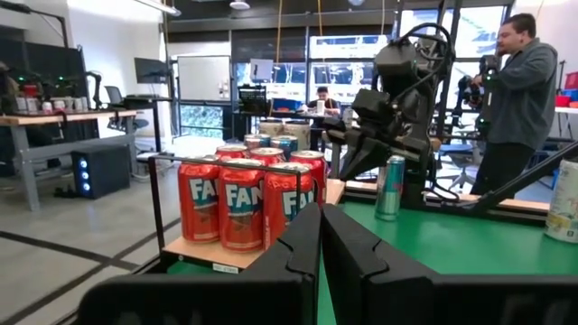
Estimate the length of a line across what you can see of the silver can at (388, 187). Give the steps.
Actual span ≈ 5.3 cm
Opposite edges: (376, 186), (401, 189)
Apparent span = sqrt((401 - 376)^2 + (189 - 186)^2) = 25 px
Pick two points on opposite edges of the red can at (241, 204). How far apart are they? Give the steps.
Actual span ≈ 5.5 cm
Opposite edges: (220, 204), (261, 205)
Apparent span = sqrt((261 - 220)^2 + (205 - 204)^2) = 41 px
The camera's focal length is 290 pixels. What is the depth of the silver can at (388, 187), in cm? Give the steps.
Depth = focal length * actual span / apparent span = 290 * 5.3 / 25 = 61.5 cm
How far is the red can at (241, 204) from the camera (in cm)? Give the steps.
Depth = focal length * actual span / apparent span = 290 * 5.5 / 41 = 38.9 cm
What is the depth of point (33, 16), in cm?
318.0
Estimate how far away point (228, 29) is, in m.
4.666
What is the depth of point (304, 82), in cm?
453.0
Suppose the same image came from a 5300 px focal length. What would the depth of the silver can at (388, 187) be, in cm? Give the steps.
Depth = focal length * actual span / apparent span = 5300 * 5.3 / 25 = 1123.6 cm
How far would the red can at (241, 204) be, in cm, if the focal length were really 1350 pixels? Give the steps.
Depth = focal length * actual span / apparent span = 1350 * 5.5 / 41 = 181.1 cm
